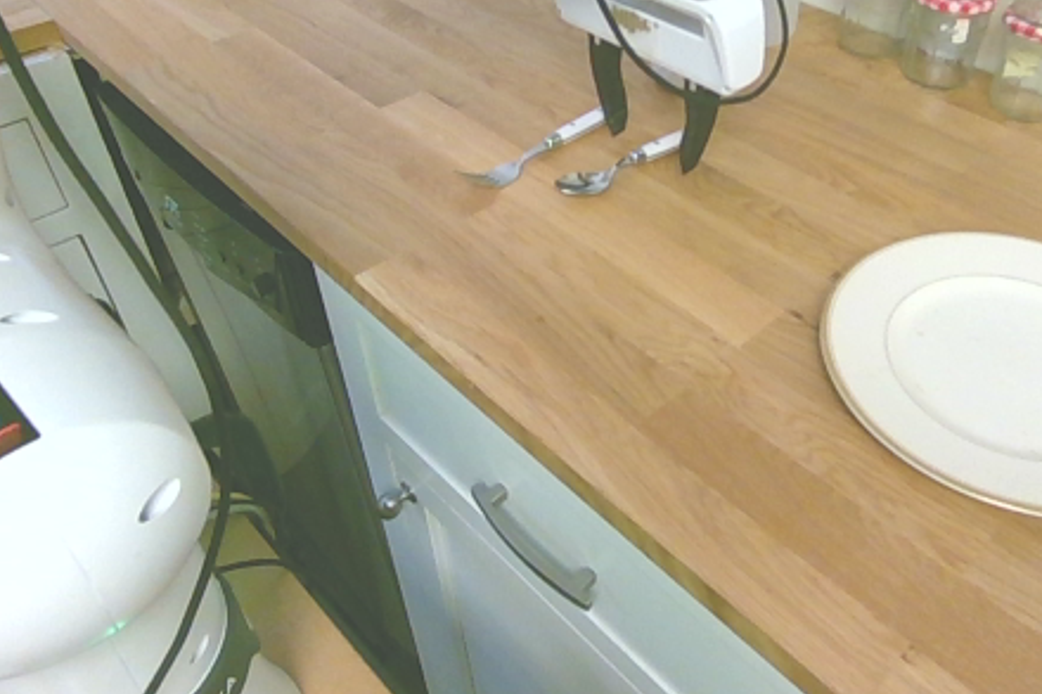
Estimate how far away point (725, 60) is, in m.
0.659
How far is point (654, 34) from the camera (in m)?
0.706
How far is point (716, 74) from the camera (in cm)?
67.7
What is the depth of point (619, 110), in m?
0.810
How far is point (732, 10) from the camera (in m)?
0.644
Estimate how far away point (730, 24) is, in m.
0.644
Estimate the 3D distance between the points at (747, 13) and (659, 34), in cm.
7.9
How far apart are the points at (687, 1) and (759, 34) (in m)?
0.058
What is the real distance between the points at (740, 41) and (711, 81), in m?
0.042
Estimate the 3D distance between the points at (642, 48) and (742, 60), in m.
0.095
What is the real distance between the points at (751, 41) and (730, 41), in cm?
2.3
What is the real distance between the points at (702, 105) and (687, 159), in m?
0.056
